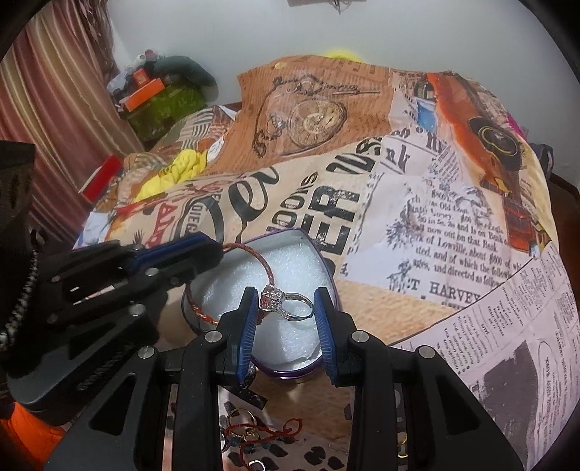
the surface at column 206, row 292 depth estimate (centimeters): 14.4
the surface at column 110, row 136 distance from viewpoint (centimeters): 117.2
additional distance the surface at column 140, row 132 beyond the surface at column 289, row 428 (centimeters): 117.8
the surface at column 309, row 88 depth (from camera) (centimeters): 41.7
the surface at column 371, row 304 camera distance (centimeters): 14.1
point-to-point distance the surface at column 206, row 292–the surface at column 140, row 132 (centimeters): 172.2
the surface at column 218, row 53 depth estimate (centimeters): 104.6
